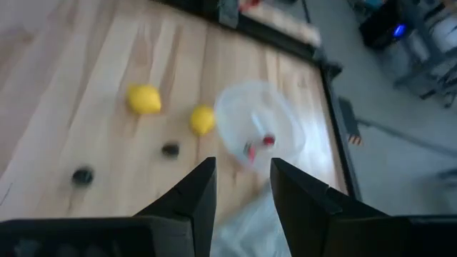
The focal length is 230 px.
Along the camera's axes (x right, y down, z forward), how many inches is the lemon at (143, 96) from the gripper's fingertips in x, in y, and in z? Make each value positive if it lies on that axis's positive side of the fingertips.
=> [-5.4, -2.6, 9.6]
